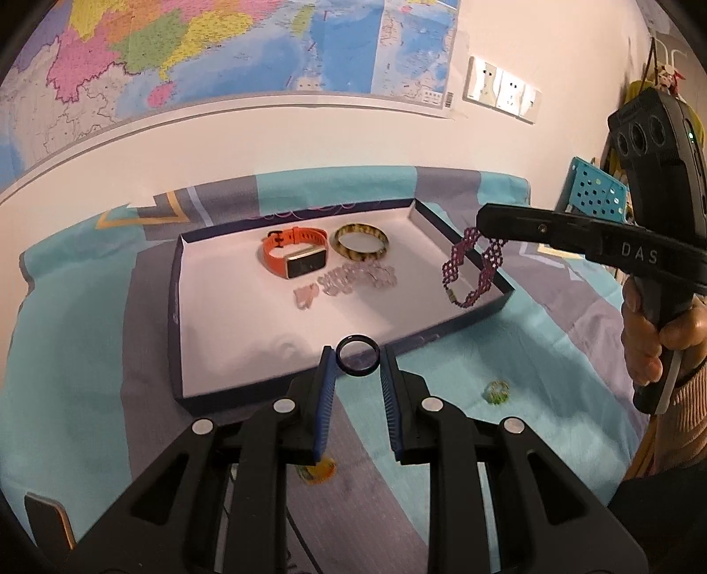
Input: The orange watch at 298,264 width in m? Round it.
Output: 0.06
